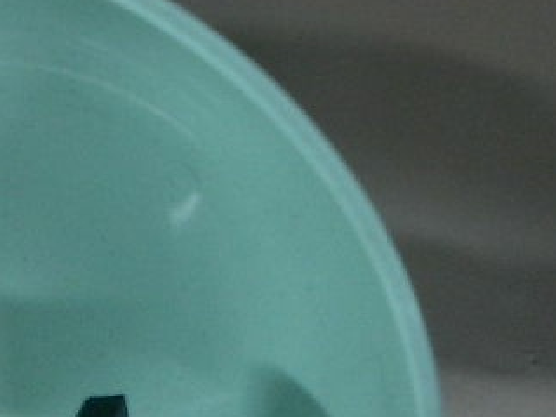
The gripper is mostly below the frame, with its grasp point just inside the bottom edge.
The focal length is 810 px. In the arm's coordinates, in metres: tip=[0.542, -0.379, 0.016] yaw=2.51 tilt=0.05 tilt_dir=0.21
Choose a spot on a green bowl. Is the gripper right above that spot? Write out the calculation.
Green bowl: at (33, 197)
Going straight down, the gripper lands at: (369, 410)
Error right in the image ≈ -0.068 m
Error up in the image ≈ 0.043 m
Image right, in the arm's axes = (cos(yaw), sin(yaw)) = (cos(2.51), sin(2.51)) = (-0.807, 0.590)
Image up, in the arm's axes = (-sin(yaw), cos(yaw)) = (-0.590, -0.807)
Move = error right * image right + error up * image up = -0.068 * (-0.807, 0.590) + 0.043 * (-0.590, -0.807) = (0.030, -0.075) m
Goal = tip + move = (0.542, -0.379) + (0.030, -0.075) = (0.572, -0.454) m
Length of the move = sqrt(0.030^2 + (-0.075)^2) = 0.081 m
Lined up (within 0.02 m)? 0.081 >= 0.02, so no
